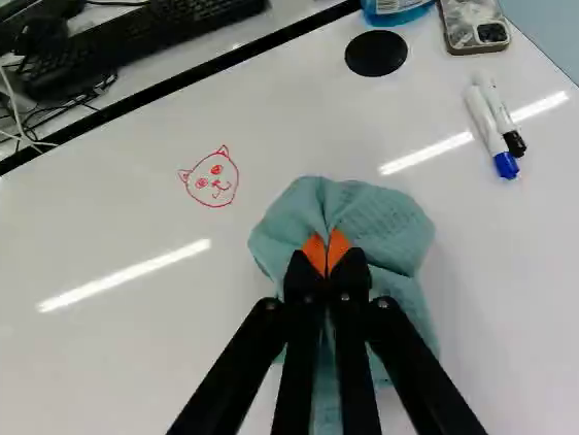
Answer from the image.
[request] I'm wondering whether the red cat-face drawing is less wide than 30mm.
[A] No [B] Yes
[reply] [A]
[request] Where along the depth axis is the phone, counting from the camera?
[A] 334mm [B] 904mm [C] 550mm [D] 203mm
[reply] [A]
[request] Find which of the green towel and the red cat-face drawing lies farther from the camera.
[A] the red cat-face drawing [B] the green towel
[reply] [A]
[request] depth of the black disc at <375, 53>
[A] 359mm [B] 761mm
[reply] [A]
